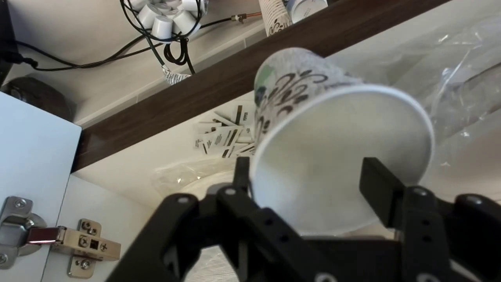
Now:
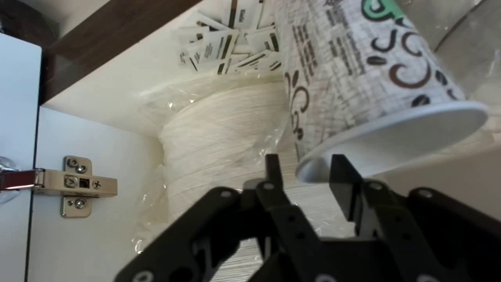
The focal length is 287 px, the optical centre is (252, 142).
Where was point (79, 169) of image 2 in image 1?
[90, 232]
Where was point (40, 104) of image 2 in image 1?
[71, 172]
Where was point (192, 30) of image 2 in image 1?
[209, 124]
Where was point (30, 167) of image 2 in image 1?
[54, 225]
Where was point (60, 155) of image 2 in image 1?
[77, 218]
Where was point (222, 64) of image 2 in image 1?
[227, 150]
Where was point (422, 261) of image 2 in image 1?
on the gripper
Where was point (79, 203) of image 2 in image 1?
[84, 263]
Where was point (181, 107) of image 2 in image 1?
[187, 182]
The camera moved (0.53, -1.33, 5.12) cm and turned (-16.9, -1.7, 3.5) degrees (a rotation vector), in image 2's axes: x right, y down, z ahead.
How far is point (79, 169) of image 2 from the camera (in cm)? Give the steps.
In image 1: (90, 232)
Lens distortion: small
Corrected for the turn = (90, 232) rotated by (16.9, 1.7, -3.5) degrees = (112, 153)
Shift in x = 112 - 79 = 33 px
Pixels from centre = 112 - 252 = -140 px
Depth = (focal length · move right - pixels from centre · move ahead) / shift = (287 · 0.53 - (-140) · 5.12) / 33 = (152.11 - (-716.8)) / 33 = 868.91 / 33 = 26.3 cm
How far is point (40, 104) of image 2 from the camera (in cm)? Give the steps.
In image 1: (71, 172)
Lens distortion: small
Corrected for the turn = (71, 172) rotated by (16.9, 1.7, -3.5) degrees = (81, 98)
Shift in x = 81 - 40 = 41 px
Pixels from centre = 81 - 252 = -171 px
Depth = (focal length · move right - pixels from centre · move ahead) / shift = (287 · 0.53 - (-171) · 5.12) / 41 = (152.11 - (-875.52)) / 41 = 1027.63 / 41 = 25.1 cm
